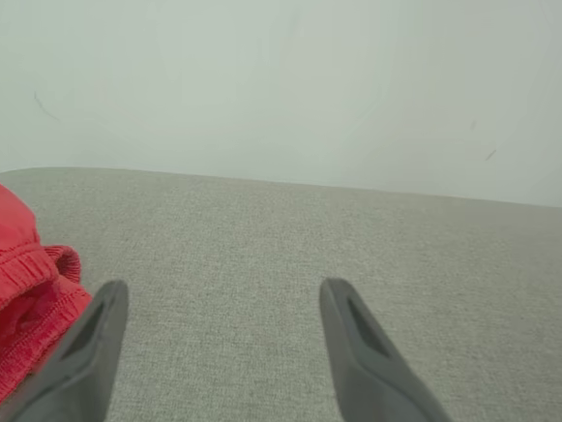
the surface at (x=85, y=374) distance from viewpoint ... 7.5 centimetres
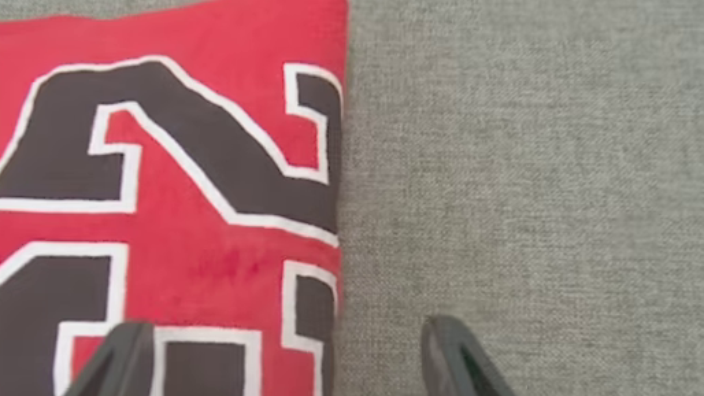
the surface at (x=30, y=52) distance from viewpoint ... 16.2 centimetres
